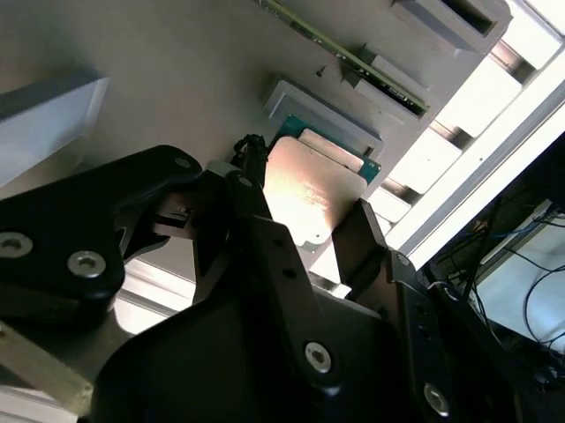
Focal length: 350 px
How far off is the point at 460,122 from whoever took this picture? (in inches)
7.0 in
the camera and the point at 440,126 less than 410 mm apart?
Yes
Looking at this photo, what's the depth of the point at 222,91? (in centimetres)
16.2 cm
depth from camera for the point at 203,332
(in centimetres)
6.8 cm
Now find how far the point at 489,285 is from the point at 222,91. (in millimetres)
1295 mm
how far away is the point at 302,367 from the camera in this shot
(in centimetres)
6.1 cm
